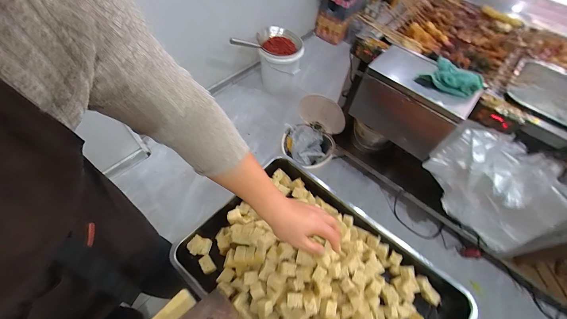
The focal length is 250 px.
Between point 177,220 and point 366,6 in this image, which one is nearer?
point 177,220

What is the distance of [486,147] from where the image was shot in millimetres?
816

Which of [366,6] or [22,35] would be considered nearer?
[22,35]

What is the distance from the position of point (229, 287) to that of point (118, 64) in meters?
0.500

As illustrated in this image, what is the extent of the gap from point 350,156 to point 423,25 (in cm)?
72.5

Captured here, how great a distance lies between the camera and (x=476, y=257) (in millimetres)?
1271

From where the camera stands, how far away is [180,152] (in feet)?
1.249

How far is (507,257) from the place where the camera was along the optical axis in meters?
1.157

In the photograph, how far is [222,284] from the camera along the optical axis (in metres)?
0.551

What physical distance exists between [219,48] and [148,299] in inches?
60.06

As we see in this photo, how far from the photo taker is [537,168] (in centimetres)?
76.1

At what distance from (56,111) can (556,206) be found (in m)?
1.150

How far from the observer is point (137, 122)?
30.0 cm

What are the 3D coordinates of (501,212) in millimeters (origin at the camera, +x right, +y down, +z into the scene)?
(764, 186, 868)

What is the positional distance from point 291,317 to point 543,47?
120.5cm

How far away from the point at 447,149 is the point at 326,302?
67.7 centimetres

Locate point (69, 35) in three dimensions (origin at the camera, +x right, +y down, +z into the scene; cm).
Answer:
(-14.5, -8.4, 16.7)

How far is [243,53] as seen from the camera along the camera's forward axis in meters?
1.743

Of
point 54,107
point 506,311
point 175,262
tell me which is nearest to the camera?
point 54,107

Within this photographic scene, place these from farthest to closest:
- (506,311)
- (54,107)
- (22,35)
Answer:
(506,311) → (54,107) → (22,35)

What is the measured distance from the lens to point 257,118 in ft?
5.793

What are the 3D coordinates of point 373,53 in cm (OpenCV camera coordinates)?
(32.0, -37.7, 88.1)

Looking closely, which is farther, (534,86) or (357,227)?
(534,86)
